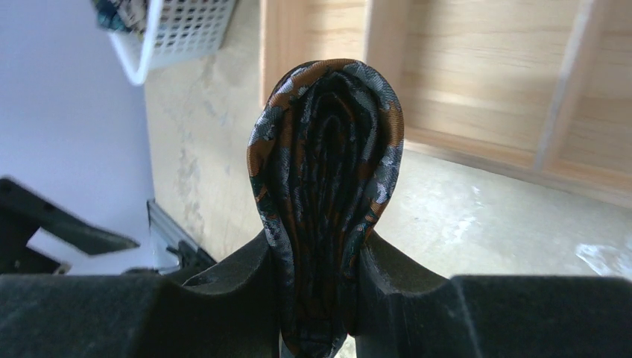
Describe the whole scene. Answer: A folded piece of dark patterned fabric is held up in front of the camera by a black gripper. Behind it is a pale speckled surface with a light wooden divided box on it. A white basket with something dark inside is at the top left, and other dark objects are at the left edge.
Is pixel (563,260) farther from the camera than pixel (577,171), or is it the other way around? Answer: pixel (563,260)
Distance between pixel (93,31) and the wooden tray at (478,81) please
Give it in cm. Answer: 67.8
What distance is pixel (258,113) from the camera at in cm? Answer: 38.2
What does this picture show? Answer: A black gripper holds a folded dark patterned cloth above a pale surface with a wooden divided box and a white basket nearby.
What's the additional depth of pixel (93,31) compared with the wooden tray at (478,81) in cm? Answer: 38.3
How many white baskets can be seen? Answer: There is one white basket.
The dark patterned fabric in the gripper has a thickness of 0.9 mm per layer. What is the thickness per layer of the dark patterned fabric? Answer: 0.9 mm
